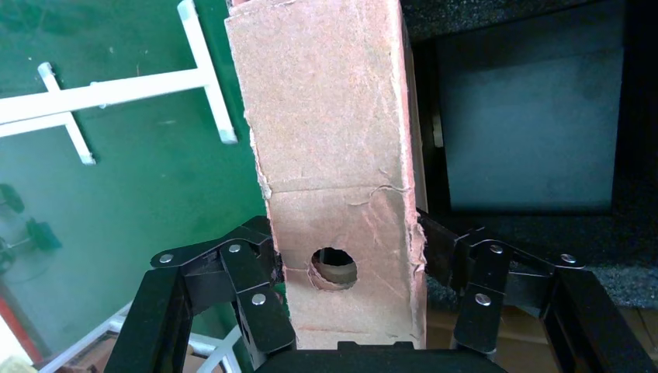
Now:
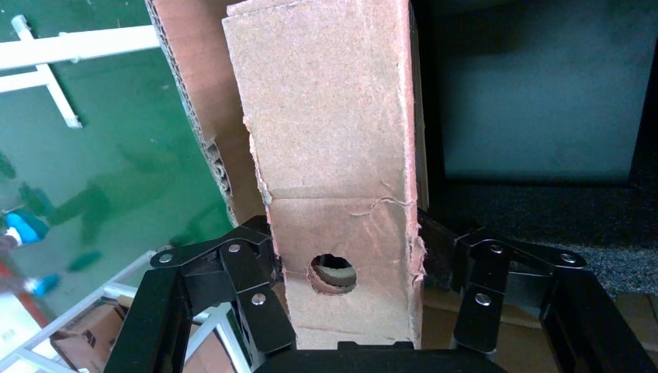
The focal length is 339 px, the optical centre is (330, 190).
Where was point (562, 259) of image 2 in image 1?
on the gripper
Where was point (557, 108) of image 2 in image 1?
[544, 145]
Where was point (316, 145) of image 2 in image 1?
moved
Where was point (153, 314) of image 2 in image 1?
on the gripper
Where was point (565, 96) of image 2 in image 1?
[550, 136]
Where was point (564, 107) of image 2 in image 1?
[550, 145]
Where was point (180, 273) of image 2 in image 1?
on the gripper
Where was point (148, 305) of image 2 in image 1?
on the gripper
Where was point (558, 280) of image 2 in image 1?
on the gripper
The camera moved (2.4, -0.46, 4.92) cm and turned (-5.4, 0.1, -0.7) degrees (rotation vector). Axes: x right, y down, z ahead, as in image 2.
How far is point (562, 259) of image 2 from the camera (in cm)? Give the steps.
Same point in image 1: it moves with the camera, so can't triangulate
Depth by eye ≈ 11.2 cm
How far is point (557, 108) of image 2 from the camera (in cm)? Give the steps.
Same point in image 1: (544, 145)
Lens distortion: small
Corrected for the turn = (544, 145) rotated by (5.4, -0.1, 0.7) degrees = (548, 115)
Disparity in x = 548 - 557 = -9 px, too small to triangulate
Depth by eye ≈ 29.0 cm
